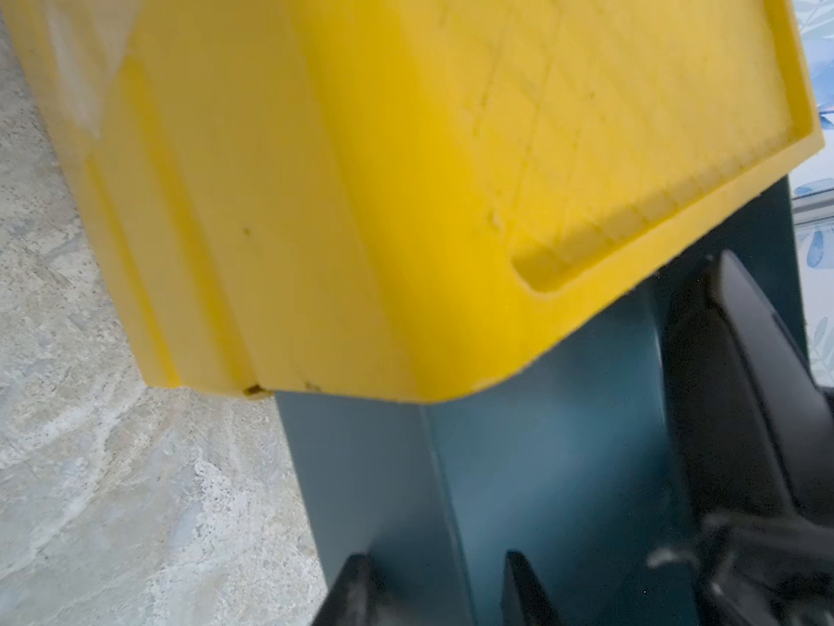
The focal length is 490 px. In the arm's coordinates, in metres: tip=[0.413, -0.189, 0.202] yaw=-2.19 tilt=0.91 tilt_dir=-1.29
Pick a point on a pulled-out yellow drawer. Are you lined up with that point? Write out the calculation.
Pulled-out yellow drawer: pixel (415, 85)
Going straight down, the gripper lands at: (199, 468)
Error right in the image ≈ -0.036 m, after correcting for the viewing angle (in raw pixels, the point is right of the landing spot)
Error up in the image ≈ 0.061 m
Image right, in the arm's axes = (cos(yaw), sin(yaw)) = (cos(-2.19), sin(-2.19)) = (-0.580, -0.814)
Image up, in the arm's axes = (-sin(yaw), cos(yaw)) = (0.814, -0.580)
Move = error right × image right + error up × image up = -0.036 × (-0.580, -0.814) + 0.061 × (0.814, -0.580) = (0.071, -0.006) m
Goal = tip + move = (0.413, -0.189) + (0.071, -0.006) = (0.484, -0.195) m
Distance to move = √(0.071² + (-0.006)²) = 0.071 m
Lined up (within 0.02 m)? 0.071 ≥ 0.02, so no
